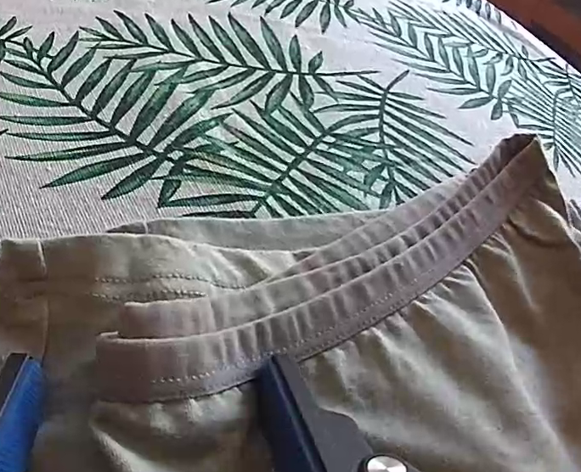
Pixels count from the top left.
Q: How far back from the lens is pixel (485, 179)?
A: About 16.9 cm.
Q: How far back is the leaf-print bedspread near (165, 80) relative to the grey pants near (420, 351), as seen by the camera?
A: About 7.2 cm.
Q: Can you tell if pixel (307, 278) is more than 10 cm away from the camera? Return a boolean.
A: True
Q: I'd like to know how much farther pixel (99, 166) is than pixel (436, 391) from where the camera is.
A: About 3.9 cm.
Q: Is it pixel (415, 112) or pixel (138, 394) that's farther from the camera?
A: Pixel (415, 112).
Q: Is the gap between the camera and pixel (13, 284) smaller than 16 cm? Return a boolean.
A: True
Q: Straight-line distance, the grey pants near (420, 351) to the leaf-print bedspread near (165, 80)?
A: About 14.3 cm.
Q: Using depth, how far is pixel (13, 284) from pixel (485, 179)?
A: About 14.7 cm.
